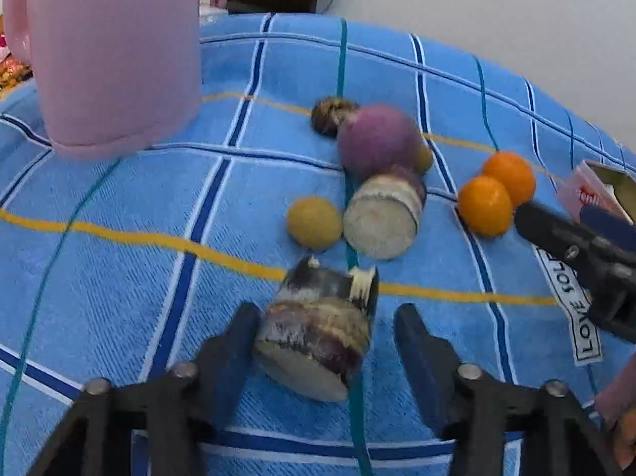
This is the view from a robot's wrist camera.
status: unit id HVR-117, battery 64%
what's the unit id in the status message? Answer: the unit id is HVR-117.
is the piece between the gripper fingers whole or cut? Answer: cut
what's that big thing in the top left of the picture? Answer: it's a pink container with a rounded bottom edge, only partly in view.
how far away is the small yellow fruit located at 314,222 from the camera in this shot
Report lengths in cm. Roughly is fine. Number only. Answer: 14
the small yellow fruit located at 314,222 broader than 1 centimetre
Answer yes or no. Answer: yes
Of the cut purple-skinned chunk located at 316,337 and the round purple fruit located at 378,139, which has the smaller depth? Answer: cut purple-skinned chunk
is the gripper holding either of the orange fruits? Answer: no, neither of them
